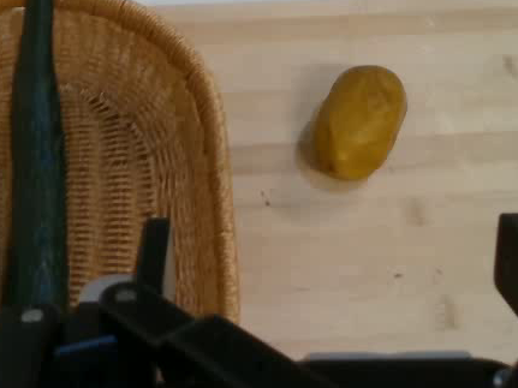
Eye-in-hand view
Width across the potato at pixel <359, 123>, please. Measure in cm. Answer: The potato at pixel <359, 123> measures 5.7 cm across.
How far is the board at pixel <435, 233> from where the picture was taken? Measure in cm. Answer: From the lens, the board at pixel <435, 233> is about 51.6 cm away.
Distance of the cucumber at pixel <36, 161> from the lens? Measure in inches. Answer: Seen from the camera, the cucumber at pixel <36, 161> lies at a depth of 17.9 in.
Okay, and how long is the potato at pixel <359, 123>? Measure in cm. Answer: In the real world, the longest dimension of the potato at pixel <359, 123> is about 8.9 cm.
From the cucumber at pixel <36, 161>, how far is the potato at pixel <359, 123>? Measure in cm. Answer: The potato at pixel <359, 123> lies at a distance from the cucumber at pixel <36, 161> of about 21.7 cm.
